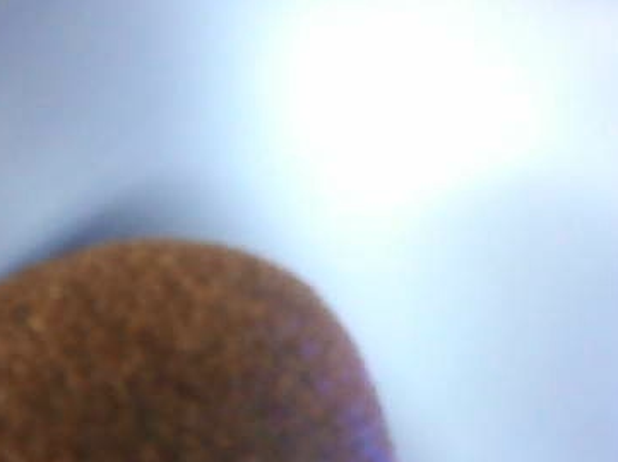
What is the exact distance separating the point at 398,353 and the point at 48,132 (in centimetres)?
12.9

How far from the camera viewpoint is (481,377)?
0.21m

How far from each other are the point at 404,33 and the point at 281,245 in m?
0.07

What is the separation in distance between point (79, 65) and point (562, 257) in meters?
0.15

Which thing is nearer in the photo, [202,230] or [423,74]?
[423,74]

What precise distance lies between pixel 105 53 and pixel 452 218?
114mm

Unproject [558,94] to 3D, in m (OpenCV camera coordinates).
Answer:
(0.060, -0.033, 0.192)

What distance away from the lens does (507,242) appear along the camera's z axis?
20.3 cm

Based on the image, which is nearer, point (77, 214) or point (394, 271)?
point (394, 271)

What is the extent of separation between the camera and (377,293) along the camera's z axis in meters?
0.22

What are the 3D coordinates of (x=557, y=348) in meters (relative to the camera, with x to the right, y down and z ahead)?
(0.064, 0.030, 0.204)

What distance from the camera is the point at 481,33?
19.6cm

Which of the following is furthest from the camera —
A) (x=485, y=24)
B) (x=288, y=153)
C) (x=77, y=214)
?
(x=77, y=214)

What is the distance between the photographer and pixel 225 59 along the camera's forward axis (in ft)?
0.72

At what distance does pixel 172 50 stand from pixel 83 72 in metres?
0.03

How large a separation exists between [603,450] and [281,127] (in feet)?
0.40

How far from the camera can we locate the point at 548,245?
0.20m

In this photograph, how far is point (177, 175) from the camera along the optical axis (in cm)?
23.2

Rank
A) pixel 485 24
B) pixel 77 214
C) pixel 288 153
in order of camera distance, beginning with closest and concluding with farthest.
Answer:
pixel 485 24, pixel 288 153, pixel 77 214

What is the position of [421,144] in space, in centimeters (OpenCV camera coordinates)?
(2.9, -2.3, 20.5)

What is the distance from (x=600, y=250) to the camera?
196 millimetres

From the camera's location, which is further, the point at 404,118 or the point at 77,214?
the point at 77,214

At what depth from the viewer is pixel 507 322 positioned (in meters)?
0.21
